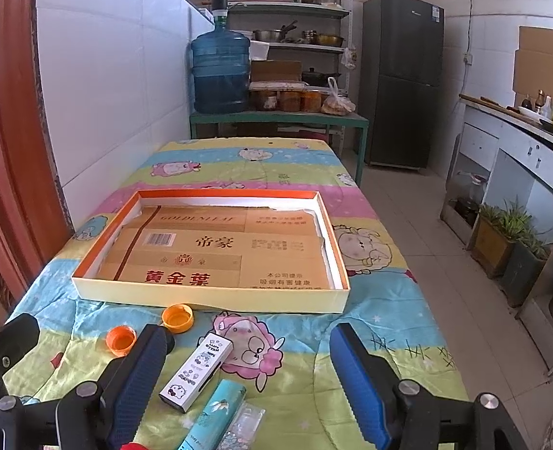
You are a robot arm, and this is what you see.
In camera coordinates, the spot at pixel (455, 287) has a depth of 111 cm.
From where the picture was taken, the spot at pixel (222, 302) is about 28 cm away.
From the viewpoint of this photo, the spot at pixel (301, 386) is 22 cm away.
